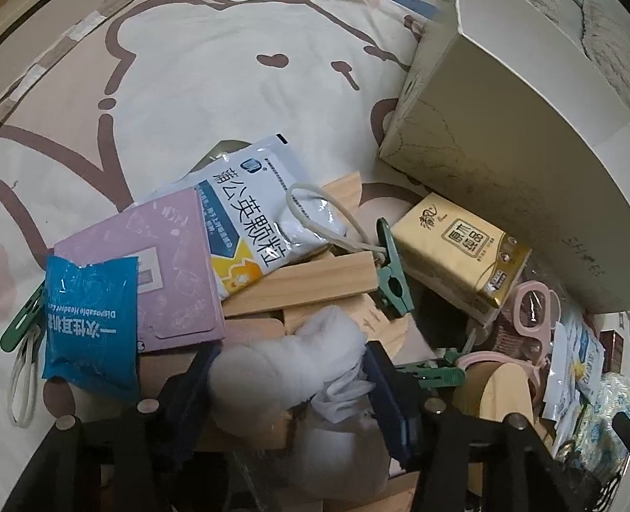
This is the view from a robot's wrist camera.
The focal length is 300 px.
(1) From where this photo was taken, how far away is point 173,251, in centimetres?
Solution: About 11.4cm.
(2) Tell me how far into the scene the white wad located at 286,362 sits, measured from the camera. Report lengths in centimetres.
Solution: About 9.8cm.
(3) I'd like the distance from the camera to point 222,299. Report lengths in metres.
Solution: About 0.118m.
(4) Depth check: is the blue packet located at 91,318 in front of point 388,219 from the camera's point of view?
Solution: Yep.
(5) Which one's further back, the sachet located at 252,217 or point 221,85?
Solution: Point 221,85.
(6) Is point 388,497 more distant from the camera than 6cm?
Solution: Yep.
